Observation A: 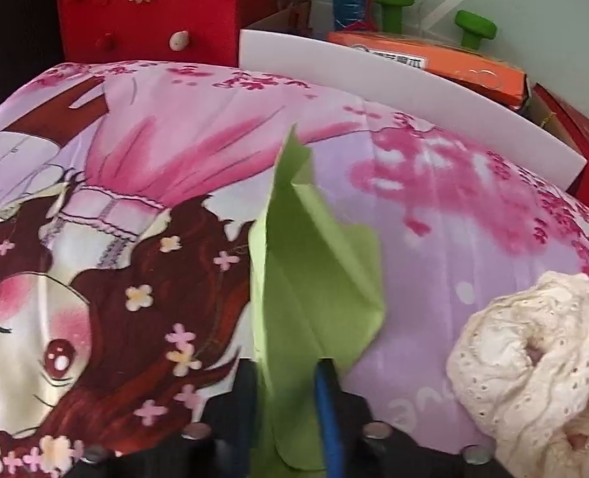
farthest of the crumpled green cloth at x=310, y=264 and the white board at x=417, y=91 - the white board
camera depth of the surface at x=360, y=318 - 0.135 m
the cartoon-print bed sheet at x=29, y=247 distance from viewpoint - 0.136 m
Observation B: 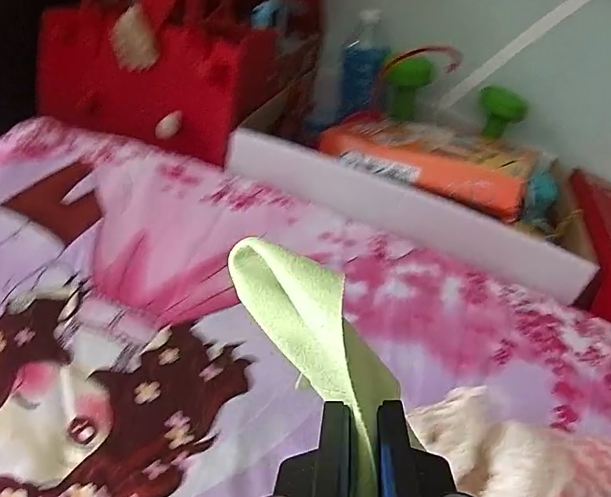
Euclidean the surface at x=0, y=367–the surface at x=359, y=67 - 0.595 m
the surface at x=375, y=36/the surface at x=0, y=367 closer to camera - the surface at x=0, y=367
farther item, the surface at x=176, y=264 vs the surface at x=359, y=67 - the surface at x=359, y=67
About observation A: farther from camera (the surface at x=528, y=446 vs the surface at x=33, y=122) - the surface at x=33, y=122
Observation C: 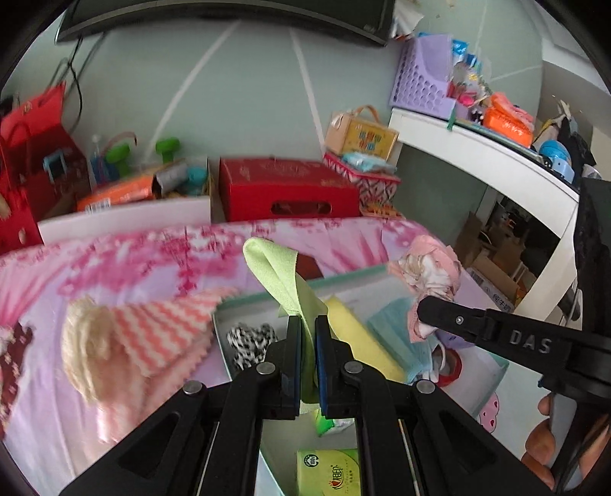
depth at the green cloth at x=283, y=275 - 0.126 m
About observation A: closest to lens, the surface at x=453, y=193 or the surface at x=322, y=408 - the surface at x=322, y=408
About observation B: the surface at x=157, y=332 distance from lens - 0.307 m
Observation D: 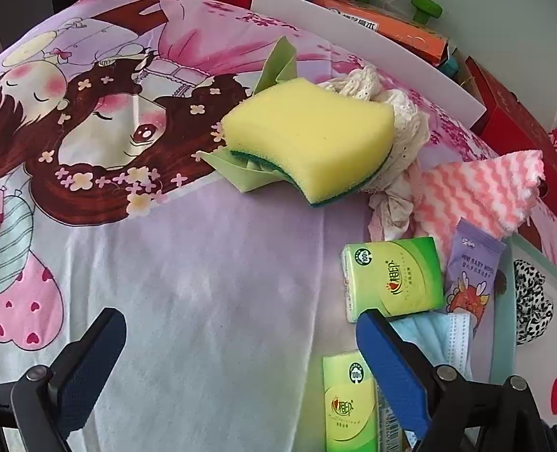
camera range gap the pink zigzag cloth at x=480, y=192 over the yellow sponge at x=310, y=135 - 0.041 m
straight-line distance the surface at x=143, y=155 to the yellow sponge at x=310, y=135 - 0.118 m
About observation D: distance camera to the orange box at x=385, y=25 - 0.371 m
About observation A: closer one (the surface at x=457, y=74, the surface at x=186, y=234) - the surface at x=186, y=234
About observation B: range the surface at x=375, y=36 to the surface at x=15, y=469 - 0.681 m
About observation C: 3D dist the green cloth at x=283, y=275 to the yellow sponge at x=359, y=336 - 0.093 m
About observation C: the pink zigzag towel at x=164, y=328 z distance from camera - 0.183 m
